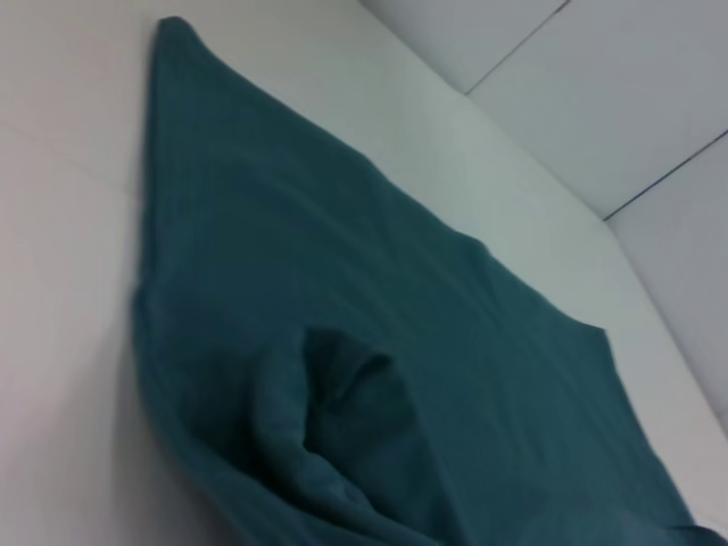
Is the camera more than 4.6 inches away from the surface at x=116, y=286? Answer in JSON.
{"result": true}
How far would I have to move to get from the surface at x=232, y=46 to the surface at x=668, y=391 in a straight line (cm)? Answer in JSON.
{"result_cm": 62.6}
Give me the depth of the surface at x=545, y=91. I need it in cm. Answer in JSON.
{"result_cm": 95.2}
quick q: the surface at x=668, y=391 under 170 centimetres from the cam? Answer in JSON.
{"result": true}
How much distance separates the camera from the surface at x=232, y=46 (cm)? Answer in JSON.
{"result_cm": 49.2}
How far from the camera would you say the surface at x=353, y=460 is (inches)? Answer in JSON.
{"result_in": 12.3}
